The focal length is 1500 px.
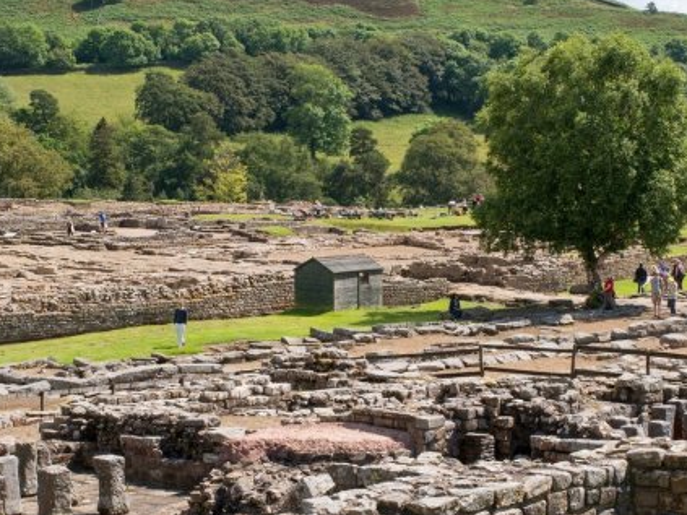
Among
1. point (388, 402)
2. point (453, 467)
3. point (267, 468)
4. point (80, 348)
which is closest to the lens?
point (453, 467)

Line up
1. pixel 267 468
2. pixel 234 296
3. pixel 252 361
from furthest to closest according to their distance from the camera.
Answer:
pixel 234 296 > pixel 252 361 > pixel 267 468

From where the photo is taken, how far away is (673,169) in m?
47.6

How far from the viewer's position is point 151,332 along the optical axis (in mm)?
44640

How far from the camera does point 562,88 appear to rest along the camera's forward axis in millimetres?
47939

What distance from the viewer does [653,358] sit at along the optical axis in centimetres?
3027

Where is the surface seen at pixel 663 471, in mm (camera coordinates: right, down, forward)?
(2856, 1914, 13354)

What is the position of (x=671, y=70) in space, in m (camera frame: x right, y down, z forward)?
(10.54, -5.99, 48.35)

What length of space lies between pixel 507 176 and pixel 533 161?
1085 mm

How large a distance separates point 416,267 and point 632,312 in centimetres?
1421

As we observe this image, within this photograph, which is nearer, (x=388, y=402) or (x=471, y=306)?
(x=388, y=402)

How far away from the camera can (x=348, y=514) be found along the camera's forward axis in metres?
11.6

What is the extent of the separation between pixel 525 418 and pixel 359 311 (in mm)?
29785

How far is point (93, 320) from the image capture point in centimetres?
4579

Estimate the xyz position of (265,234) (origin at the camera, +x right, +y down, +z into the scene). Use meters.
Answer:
(-4.16, -1.21, 79.96)

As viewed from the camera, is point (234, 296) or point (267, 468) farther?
point (234, 296)

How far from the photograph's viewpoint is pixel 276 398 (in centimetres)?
2415

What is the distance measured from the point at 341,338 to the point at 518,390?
16704mm

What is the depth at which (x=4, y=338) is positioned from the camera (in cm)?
4323

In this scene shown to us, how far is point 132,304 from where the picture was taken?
47182mm

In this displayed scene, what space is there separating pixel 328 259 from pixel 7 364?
17320 millimetres

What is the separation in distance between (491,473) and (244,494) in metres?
4.26

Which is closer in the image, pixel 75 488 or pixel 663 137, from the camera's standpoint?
pixel 75 488
